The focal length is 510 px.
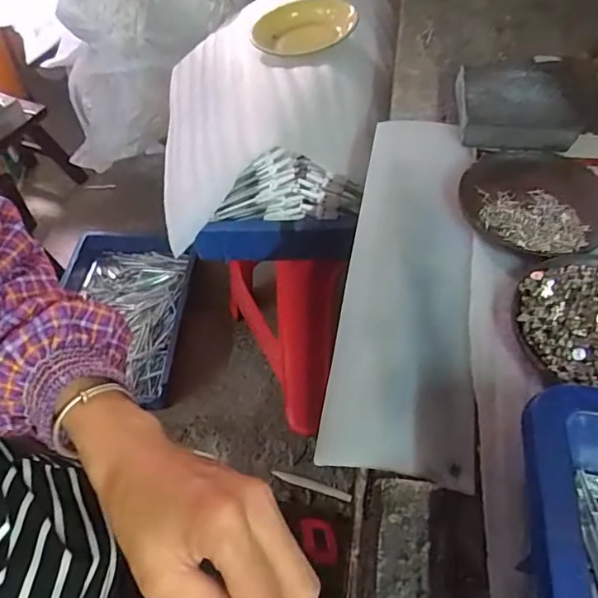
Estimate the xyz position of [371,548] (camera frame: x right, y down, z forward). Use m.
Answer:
(0.039, 0.135, 0.281)

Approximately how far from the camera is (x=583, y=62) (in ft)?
1.886

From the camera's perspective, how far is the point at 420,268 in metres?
0.389

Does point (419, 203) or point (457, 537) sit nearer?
point (457, 537)

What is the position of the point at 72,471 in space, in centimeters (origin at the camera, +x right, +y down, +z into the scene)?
(-17.1, 13.0, 38.5)

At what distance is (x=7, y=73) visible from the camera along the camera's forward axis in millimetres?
1467

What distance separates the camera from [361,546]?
11.12 inches

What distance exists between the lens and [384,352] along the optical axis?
35.6 cm

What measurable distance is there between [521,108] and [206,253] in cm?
35.7

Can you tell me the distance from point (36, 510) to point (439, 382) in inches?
10.71

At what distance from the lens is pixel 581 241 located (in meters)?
0.394

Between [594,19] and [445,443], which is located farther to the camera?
[594,19]

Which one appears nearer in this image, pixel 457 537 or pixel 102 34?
pixel 457 537

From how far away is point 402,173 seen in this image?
0.456m

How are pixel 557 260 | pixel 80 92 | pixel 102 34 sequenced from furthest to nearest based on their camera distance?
pixel 80 92, pixel 102 34, pixel 557 260

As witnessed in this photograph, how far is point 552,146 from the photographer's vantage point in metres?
0.467

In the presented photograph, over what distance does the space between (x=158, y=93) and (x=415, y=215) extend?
2.422 ft

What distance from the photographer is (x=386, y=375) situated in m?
0.345

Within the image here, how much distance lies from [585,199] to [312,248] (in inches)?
10.54

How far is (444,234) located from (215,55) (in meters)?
0.498

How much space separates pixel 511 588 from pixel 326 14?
2.157ft

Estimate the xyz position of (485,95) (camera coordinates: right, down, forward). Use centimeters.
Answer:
(17.6, -19.3, 48.8)

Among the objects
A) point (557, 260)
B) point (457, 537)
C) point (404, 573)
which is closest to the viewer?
point (404, 573)
